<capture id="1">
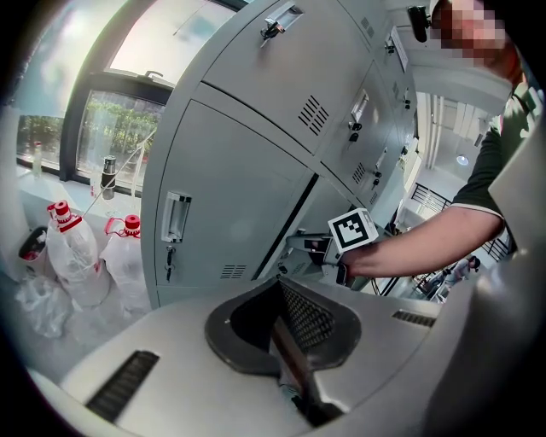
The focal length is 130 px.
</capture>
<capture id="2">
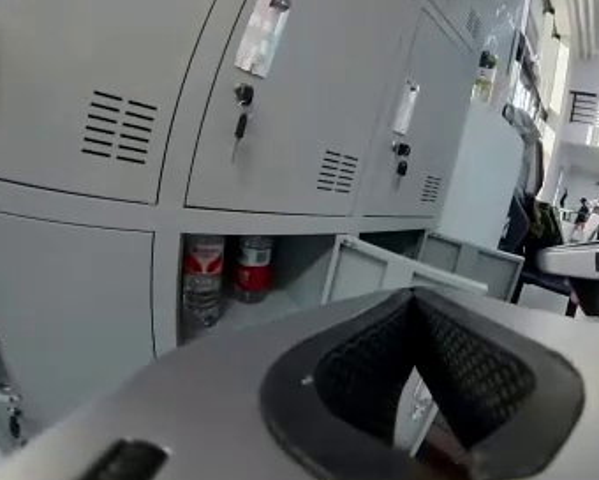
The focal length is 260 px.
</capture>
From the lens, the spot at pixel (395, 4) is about 0.31 m away.
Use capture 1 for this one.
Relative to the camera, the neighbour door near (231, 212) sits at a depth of 0.26 m.
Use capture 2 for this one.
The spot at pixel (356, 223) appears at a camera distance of 0.48 m.
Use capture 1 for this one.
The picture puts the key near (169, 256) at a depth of 0.22 m.
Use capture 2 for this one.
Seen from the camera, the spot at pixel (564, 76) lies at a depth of 2.90 m.
